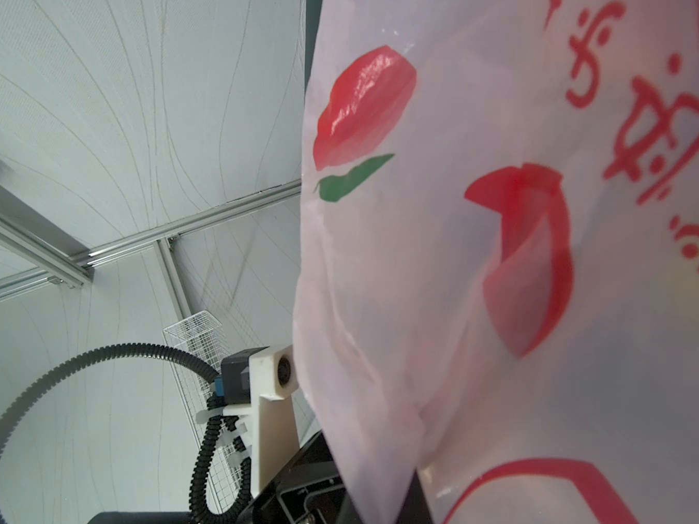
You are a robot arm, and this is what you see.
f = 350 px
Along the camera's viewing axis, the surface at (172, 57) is 55.6 centimetres out.
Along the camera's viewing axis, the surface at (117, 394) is 80.2 centimetres out.
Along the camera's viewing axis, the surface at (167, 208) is 86.4 centimetres out.
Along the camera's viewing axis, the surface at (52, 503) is 73.2 centimetres out.
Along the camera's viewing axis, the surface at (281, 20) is 59.2 centimetres out.
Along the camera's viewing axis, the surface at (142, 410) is 79.9 centimetres out.
